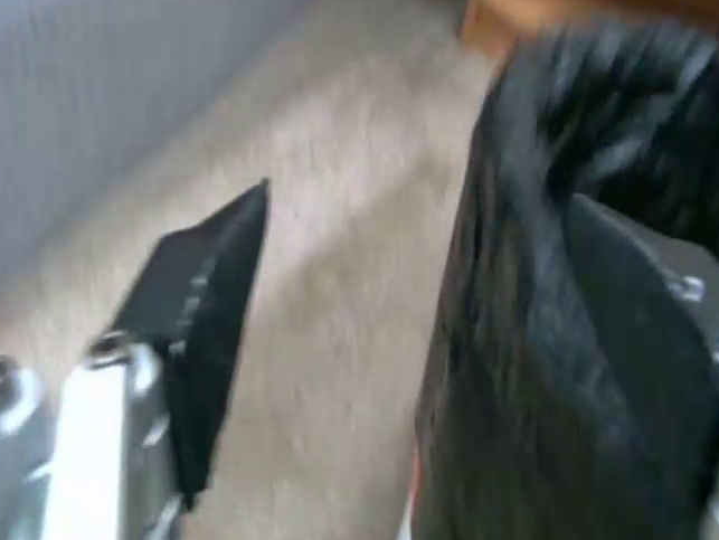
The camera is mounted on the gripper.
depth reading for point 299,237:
0.523 metres
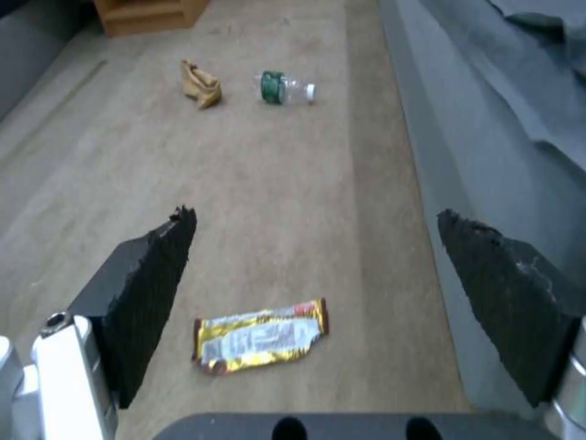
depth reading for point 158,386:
0.428 metres
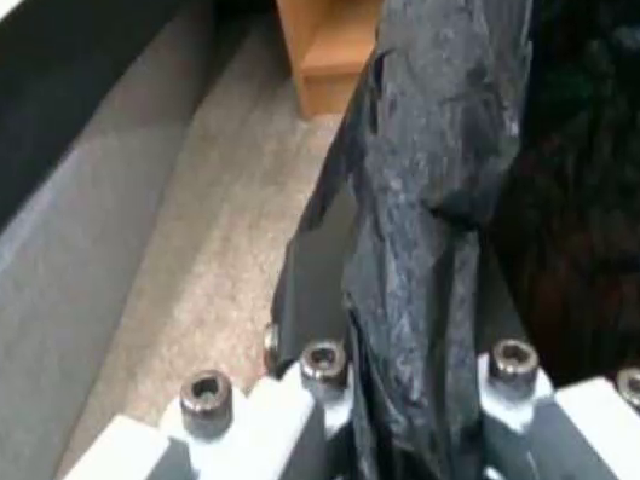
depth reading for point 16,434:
0.525 metres
